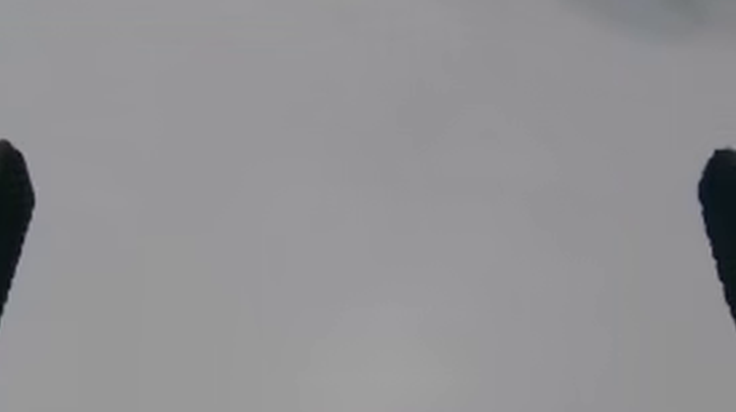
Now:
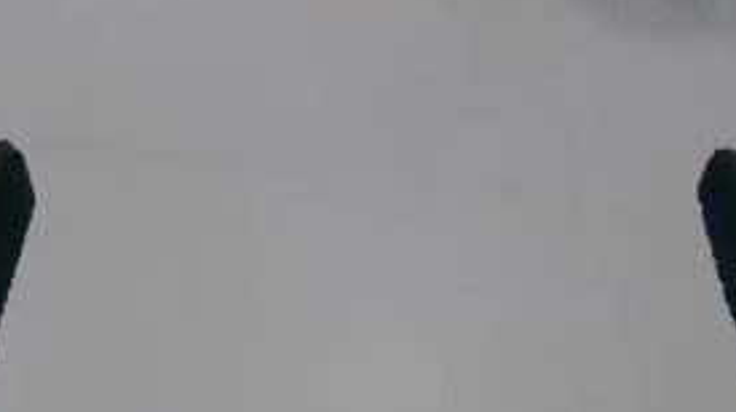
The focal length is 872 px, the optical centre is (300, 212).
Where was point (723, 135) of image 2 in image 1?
[722, 135]
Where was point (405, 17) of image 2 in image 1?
[404, 19]
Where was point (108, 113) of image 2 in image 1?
[109, 113]
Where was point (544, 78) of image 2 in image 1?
[542, 80]
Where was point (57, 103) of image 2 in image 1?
[58, 102]
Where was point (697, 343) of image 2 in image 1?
[693, 343]
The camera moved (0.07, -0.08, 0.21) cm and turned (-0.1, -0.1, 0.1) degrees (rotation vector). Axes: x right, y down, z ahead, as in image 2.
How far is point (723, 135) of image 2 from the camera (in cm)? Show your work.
In image 1: (722, 135)
Lens distortion: small
With the camera's turn undone = (722, 135) rotated by (0.1, 0.1, -0.1) degrees = (724, 133)
Parallax in y = 133 - 135 = -2 px, too small to triangulate
Depth by eye ≈ 38.7 cm
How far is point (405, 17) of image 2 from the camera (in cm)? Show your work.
In image 1: (404, 19)
Lens distortion: small
With the camera's turn undone = (404, 19) rotated by (0.1, 0.1, -0.1) degrees = (405, 17)
Parallax in x = 405 - 405 = 0 px, too small to triangulate
Depth by eye ≈ 42.7 cm
